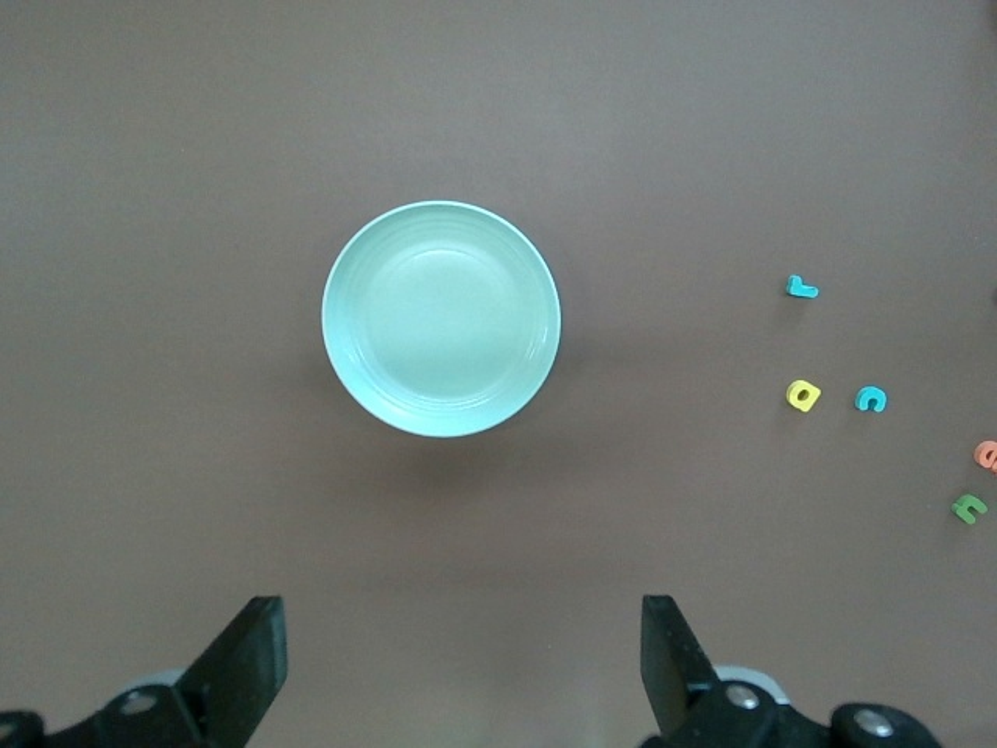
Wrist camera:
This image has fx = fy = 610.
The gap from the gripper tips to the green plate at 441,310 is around 380 millimetres.
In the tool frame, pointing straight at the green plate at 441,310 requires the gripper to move up.
